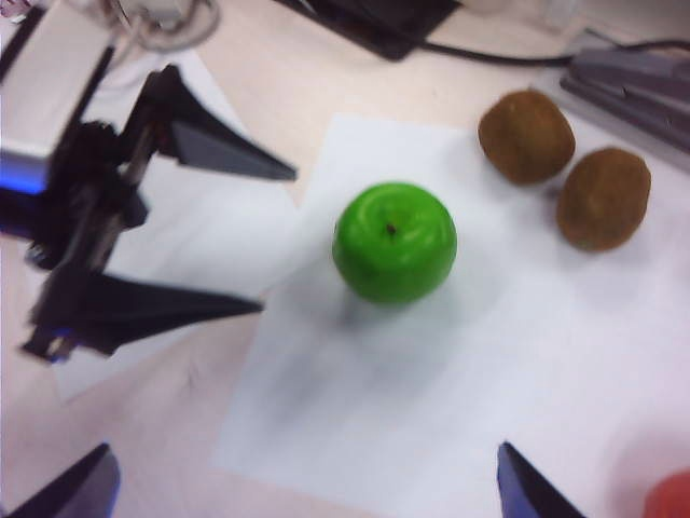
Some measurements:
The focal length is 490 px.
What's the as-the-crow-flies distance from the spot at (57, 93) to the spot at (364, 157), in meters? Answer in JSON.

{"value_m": 0.269}

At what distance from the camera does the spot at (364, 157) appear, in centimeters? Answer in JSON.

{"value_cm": 40.7}

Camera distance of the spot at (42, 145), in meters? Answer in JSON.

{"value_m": 0.158}

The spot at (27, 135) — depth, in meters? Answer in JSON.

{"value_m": 0.155}

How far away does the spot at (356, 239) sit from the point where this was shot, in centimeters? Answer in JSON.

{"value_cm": 29.9}

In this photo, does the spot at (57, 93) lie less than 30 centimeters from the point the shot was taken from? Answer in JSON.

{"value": true}

